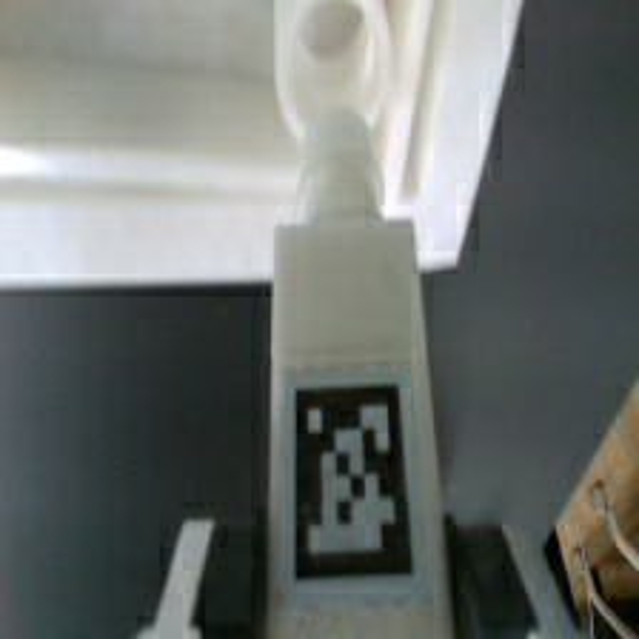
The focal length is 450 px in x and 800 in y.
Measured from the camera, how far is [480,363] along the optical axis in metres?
0.24

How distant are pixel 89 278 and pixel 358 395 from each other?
10.7cm

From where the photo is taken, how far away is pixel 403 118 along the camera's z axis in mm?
135

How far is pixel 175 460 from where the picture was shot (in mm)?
255

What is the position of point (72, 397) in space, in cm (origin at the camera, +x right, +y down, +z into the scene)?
(-12.4, 2.3, 22.3)

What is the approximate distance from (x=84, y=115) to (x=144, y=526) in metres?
0.19

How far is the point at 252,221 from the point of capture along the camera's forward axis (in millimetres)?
147

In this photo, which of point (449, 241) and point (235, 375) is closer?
point (449, 241)

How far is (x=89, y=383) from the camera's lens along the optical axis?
0.22 metres

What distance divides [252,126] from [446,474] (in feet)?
0.66

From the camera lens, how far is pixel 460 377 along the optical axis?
24.8 cm

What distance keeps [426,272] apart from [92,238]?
5.40 inches

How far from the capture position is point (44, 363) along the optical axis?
21.0 cm

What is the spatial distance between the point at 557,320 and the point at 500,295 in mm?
38

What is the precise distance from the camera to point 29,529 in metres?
0.27

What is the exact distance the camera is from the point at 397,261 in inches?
3.31

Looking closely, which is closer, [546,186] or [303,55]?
[303,55]

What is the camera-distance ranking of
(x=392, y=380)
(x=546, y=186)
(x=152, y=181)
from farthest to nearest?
(x=546, y=186) → (x=152, y=181) → (x=392, y=380)

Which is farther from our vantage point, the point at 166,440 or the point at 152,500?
the point at 152,500

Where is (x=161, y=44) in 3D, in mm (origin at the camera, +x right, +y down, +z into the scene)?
(-53, -50, 148)

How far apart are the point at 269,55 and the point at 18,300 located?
0.416 ft

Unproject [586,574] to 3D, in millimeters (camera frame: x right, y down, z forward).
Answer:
(1367, 764, 2357)

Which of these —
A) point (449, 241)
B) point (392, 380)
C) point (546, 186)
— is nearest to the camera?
point (392, 380)
